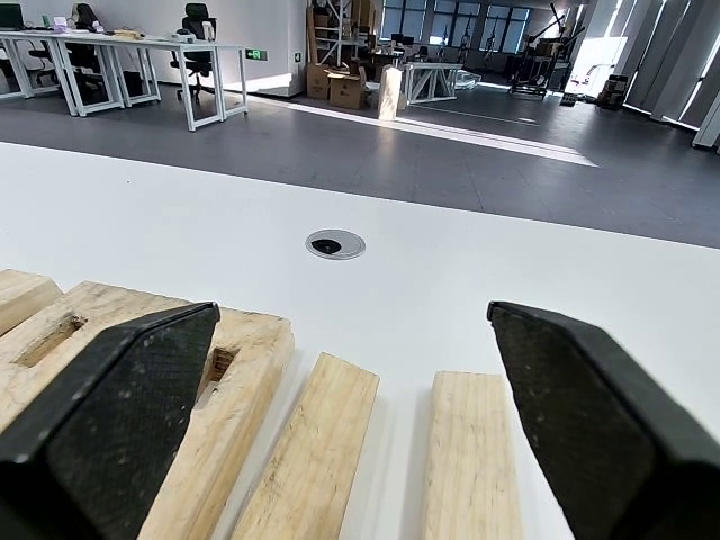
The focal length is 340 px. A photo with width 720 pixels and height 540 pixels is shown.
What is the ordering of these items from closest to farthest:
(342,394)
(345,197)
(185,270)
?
1. (342,394)
2. (185,270)
3. (345,197)

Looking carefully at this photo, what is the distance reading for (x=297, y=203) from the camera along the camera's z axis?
404 millimetres

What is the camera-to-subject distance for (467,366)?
0.223 meters

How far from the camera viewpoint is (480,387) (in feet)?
0.605

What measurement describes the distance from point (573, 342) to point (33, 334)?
24.1 centimetres

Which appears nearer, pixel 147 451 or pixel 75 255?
pixel 147 451

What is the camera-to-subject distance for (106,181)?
0.406 m

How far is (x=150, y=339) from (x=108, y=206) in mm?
373

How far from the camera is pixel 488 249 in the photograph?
0.351 m

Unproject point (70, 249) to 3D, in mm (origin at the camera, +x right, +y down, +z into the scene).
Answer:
(-243, -35, 290)

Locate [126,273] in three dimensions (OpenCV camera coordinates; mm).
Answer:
(-181, -13, 270)

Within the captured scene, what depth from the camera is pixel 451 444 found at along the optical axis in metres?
0.157

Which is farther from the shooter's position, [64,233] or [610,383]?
[64,233]

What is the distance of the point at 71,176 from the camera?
0.412 meters

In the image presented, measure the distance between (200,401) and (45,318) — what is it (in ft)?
0.330

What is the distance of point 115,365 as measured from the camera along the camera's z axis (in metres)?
0.061

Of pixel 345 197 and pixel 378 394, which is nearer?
pixel 378 394

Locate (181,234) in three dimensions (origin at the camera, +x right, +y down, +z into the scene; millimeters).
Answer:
(-166, -53, 324)

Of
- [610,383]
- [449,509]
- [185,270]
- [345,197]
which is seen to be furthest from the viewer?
[345,197]

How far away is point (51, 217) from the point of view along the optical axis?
0.330 metres

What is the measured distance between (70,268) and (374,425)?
0.267 metres

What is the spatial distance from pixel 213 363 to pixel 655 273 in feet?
1.338

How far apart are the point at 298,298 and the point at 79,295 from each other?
0.135m
